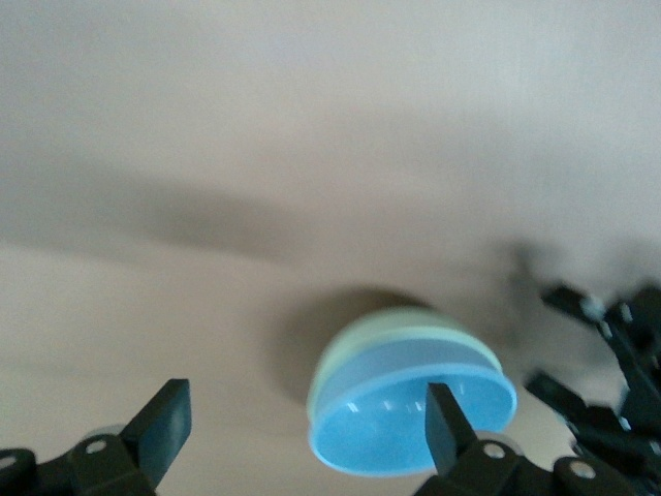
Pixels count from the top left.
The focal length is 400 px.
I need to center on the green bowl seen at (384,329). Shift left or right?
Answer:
Right.
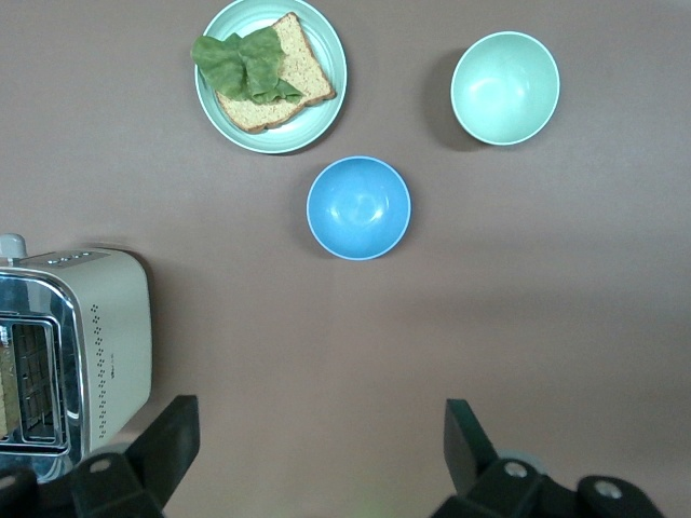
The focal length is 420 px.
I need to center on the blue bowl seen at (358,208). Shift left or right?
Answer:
Right.
